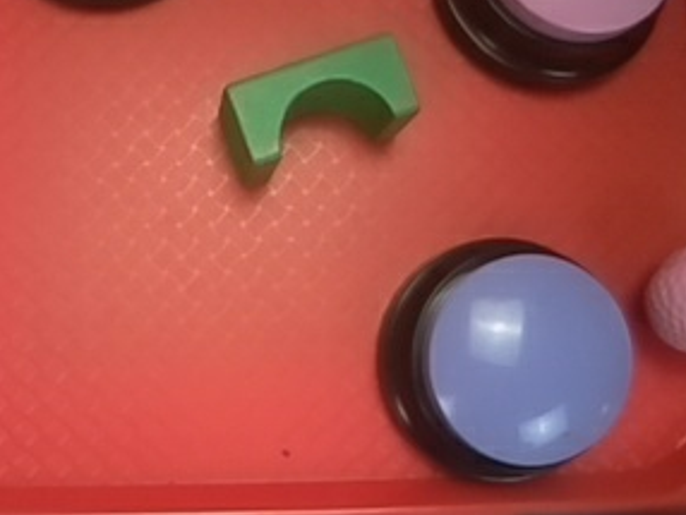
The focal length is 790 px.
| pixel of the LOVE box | can't see any LOVE box |
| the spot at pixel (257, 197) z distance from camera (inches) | 11.6 |
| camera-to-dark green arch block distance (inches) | 11.3 |
